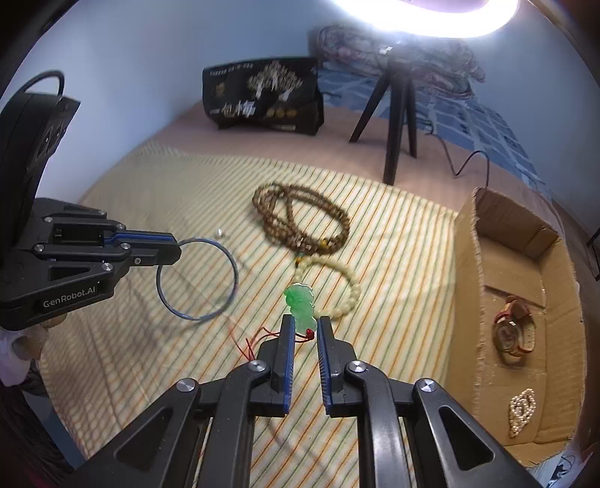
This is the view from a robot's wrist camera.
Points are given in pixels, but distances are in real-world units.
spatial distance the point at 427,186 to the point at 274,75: 30.9 centimetres
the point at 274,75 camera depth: 29.7 centimetres
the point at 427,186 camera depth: 28.8 centimetres
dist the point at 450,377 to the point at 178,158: 48.0 centimetres
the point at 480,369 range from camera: 9.5 centimetres
